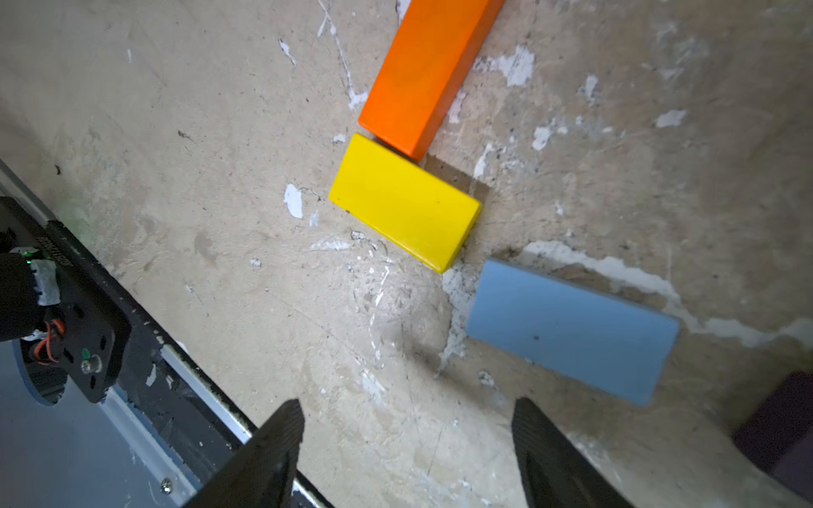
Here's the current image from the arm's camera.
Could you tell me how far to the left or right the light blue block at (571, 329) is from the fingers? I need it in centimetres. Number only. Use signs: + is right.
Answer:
6
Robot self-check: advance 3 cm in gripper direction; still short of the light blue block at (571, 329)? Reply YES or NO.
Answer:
NO.
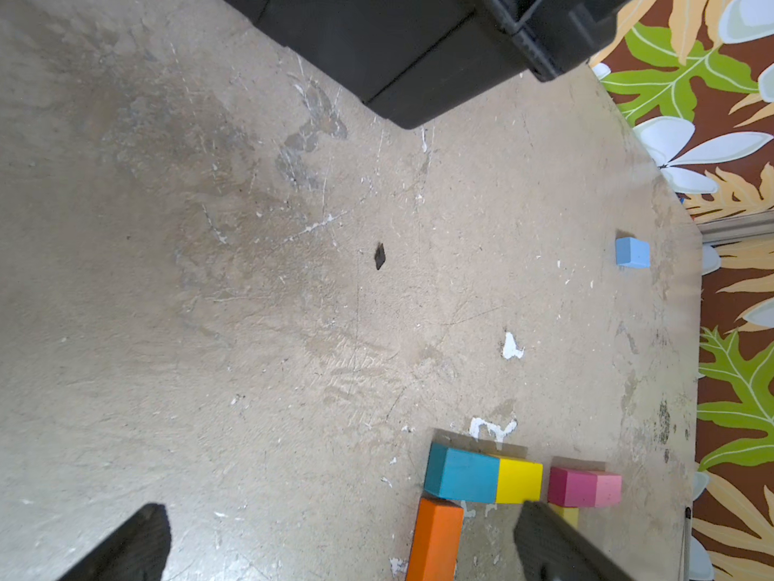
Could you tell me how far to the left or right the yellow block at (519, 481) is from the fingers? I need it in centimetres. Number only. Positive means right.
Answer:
13
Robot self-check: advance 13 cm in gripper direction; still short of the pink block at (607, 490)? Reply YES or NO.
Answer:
YES.
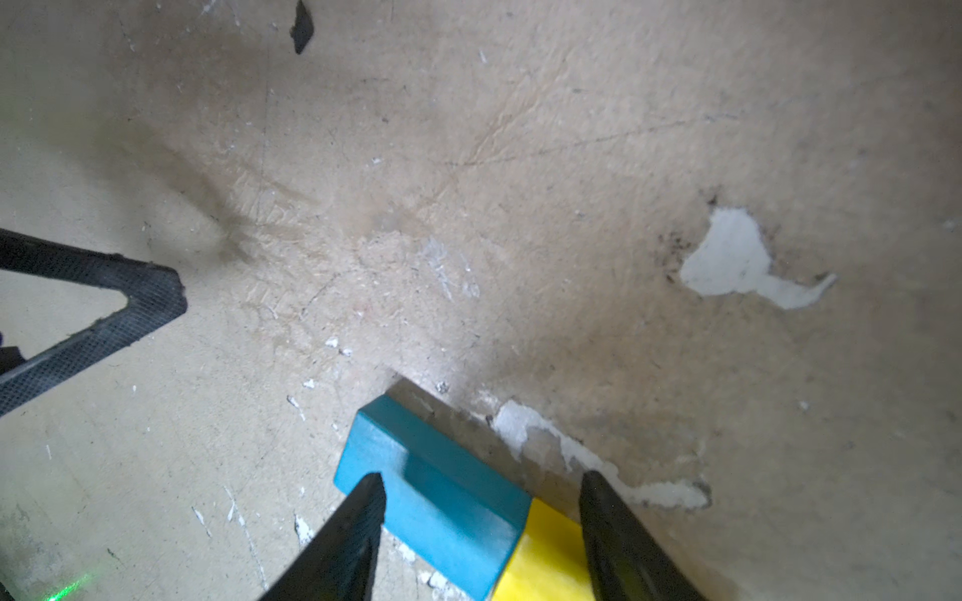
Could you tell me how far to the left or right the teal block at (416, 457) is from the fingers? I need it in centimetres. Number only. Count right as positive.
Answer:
-2
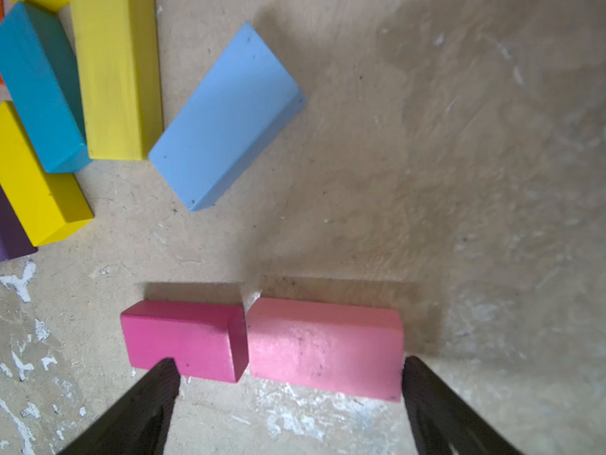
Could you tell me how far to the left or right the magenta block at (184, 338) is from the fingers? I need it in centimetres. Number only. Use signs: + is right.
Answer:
-5
